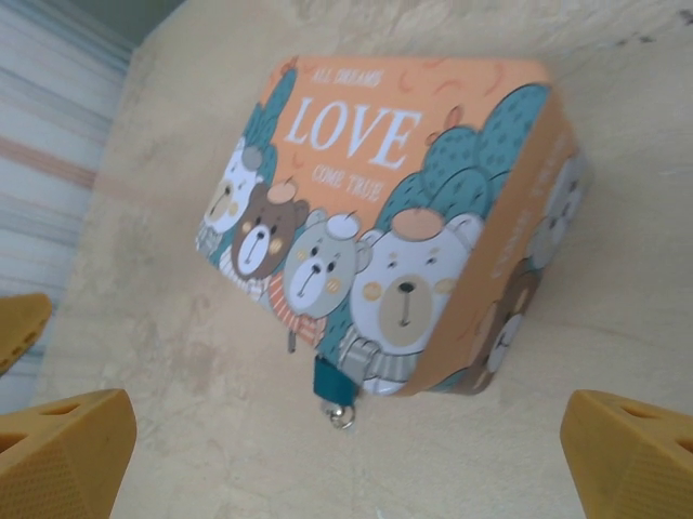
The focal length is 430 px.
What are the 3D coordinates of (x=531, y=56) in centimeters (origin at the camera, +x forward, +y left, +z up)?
(22.7, -10.0, 10.8)

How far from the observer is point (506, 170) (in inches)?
5.49

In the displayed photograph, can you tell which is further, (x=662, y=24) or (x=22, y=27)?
(x=22, y=27)

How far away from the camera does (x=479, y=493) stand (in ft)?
0.608

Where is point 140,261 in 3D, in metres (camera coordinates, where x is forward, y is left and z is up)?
(0.484, 0.232, -0.005)

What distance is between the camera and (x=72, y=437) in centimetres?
7.6

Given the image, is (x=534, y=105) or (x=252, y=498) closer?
(x=534, y=105)

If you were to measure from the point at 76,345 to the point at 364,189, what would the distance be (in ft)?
1.727

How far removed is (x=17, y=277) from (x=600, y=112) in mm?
778

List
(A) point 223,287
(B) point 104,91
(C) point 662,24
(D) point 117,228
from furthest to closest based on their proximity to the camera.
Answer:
(B) point 104,91
(D) point 117,228
(A) point 223,287
(C) point 662,24

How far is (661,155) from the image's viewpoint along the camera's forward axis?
0.175 meters

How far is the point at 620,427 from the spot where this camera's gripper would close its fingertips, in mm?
52

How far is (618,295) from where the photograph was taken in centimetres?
17.1

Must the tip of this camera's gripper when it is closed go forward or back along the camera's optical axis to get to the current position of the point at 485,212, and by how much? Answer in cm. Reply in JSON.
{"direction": "forward", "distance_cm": 4.7}

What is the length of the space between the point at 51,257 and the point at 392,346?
731 millimetres

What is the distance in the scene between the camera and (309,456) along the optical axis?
0.251 meters

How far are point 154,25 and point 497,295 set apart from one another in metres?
0.802

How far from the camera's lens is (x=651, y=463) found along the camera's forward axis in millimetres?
68

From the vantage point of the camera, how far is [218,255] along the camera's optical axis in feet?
0.786

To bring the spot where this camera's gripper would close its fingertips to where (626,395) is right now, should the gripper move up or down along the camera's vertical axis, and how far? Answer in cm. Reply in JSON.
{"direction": "down", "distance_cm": 1.9}

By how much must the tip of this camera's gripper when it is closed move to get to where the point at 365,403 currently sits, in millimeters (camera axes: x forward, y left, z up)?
(142, -11, -48)

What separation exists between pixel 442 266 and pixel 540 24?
0.171 m

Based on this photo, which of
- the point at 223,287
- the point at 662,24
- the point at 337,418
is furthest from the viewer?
the point at 223,287

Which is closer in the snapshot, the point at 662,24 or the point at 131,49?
the point at 662,24

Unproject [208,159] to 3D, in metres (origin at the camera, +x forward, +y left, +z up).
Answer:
(0.443, 0.141, 0.101)

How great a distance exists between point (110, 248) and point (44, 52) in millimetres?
392

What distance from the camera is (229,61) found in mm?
477
